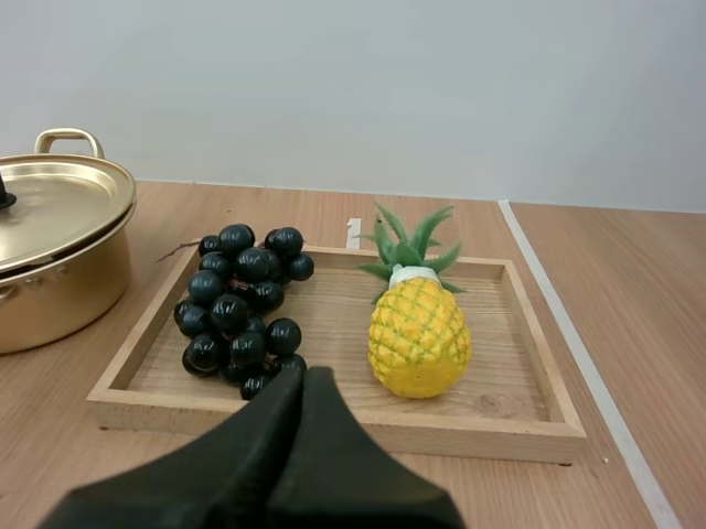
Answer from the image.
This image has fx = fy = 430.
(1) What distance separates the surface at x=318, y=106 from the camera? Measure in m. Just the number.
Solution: 0.435
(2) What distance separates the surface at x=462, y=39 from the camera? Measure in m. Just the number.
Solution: 0.393
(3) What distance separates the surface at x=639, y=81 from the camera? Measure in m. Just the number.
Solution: 0.407
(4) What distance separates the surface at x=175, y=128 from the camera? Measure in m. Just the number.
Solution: 0.455
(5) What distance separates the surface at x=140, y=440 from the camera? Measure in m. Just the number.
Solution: 0.233
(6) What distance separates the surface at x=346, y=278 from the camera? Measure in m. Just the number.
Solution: 0.344
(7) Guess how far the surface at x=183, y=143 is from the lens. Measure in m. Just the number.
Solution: 0.464
